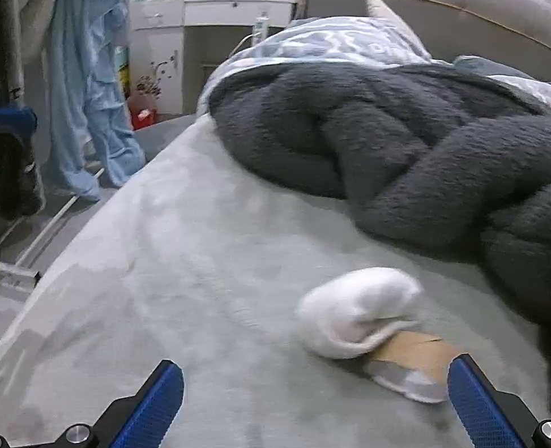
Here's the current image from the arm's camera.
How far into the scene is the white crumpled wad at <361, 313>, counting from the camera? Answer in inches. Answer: Approximately 6.3 inches
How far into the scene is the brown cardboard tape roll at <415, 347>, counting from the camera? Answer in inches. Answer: Approximately 6.3 inches
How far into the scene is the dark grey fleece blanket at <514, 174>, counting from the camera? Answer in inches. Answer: Approximately 8.1 inches
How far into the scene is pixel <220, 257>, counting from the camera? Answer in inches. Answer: Approximately 10.4 inches
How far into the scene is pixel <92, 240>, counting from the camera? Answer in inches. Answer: Approximately 11.3 inches
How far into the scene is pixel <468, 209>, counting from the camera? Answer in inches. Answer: Approximately 9.4 inches
